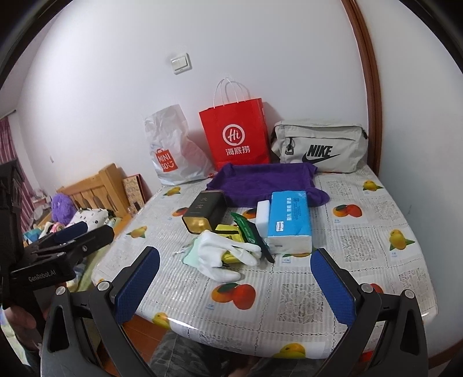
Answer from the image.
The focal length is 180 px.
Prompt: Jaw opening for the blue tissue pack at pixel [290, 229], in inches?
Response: 3.4in.

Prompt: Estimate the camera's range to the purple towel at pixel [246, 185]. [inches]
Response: 24.5in.

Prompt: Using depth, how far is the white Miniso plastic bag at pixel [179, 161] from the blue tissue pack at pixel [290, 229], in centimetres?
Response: 50.5cm.

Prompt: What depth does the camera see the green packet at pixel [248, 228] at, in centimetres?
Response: 41.6cm.

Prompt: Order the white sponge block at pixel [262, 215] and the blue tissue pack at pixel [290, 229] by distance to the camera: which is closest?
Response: The blue tissue pack.

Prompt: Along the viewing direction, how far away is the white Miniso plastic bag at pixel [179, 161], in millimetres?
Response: 661mm.

